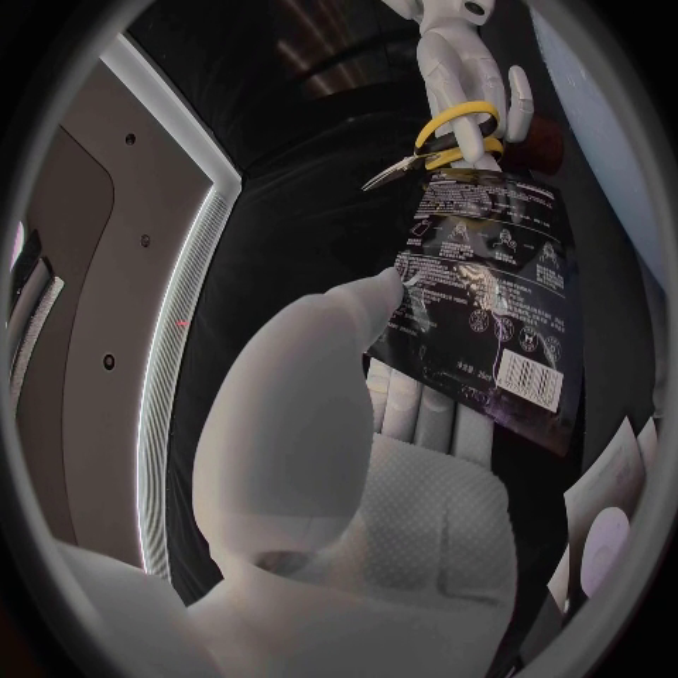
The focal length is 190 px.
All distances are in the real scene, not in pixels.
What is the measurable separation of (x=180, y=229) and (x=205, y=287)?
1.127ft

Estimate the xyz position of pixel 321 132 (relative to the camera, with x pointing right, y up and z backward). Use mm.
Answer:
(-133, 1097, -989)

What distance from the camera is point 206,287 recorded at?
3.346 feet

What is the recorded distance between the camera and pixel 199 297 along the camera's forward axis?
1024 millimetres

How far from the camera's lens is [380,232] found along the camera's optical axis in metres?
0.666

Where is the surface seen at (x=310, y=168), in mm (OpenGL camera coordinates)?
(-185, 802, -956)

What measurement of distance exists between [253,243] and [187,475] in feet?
3.531

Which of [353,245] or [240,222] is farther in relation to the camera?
[240,222]

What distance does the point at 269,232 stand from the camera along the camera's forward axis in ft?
3.044

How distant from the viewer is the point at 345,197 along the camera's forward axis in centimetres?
78.3

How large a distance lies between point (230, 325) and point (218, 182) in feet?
3.041

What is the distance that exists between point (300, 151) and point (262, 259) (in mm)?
712

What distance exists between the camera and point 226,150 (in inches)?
39.45

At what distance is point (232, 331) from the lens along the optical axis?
83.1 cm

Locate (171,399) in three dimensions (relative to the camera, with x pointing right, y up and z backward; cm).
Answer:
(-100.4, -28.4, -85.2)

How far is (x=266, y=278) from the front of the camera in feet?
2.734

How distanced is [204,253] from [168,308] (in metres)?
0.375

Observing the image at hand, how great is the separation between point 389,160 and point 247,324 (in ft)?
2.951

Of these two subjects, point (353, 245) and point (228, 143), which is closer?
point (353, 245)

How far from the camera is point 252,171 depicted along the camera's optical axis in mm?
1192

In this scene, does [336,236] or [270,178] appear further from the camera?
[270,178]
